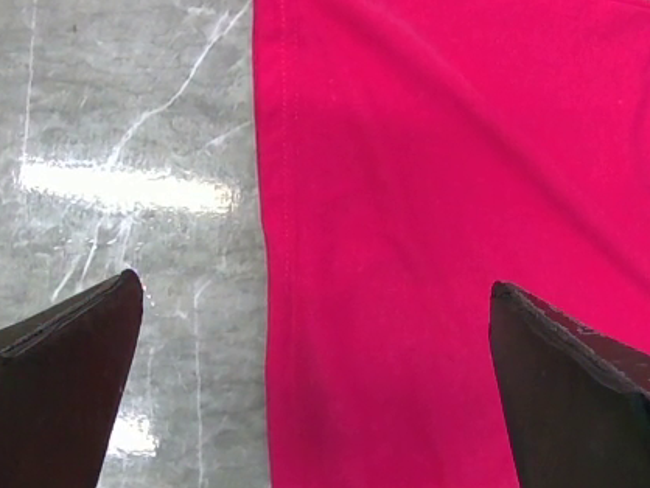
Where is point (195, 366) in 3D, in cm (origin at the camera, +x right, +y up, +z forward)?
(-6.3, -5.9, 30.0)

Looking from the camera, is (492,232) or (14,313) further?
(492,232)

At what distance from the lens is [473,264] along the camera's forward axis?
1.058 ft

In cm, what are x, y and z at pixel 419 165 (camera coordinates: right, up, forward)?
(5.0, 4.1, 31.8)

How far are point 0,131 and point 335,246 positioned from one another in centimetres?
16.9

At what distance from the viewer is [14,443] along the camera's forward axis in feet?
0.31

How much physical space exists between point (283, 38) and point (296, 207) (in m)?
0.09

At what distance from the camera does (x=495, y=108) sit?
1.068 feet

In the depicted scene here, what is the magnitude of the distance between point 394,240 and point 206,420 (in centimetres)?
12.9

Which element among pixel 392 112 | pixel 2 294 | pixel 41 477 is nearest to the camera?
pixel 41 477

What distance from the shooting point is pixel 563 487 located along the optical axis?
3.99 inches

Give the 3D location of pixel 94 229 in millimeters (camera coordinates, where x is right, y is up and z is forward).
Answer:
(-111, 7, 293)

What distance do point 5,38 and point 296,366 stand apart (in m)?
0.21

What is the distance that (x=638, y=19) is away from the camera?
0.34 m

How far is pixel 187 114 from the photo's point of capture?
30.2 centimetres

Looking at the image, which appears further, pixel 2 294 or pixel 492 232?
pixel 492 232

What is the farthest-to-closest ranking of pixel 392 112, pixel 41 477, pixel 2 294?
pixel 392 112
pixel 2 294
pixel 41 477

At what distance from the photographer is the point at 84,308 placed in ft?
0.40

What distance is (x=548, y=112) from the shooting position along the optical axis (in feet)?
1.09

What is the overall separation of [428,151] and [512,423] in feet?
0.68

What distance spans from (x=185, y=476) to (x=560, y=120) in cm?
27.0

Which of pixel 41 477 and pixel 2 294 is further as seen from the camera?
pixel 2 294

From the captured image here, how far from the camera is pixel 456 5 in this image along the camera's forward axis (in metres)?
0.33
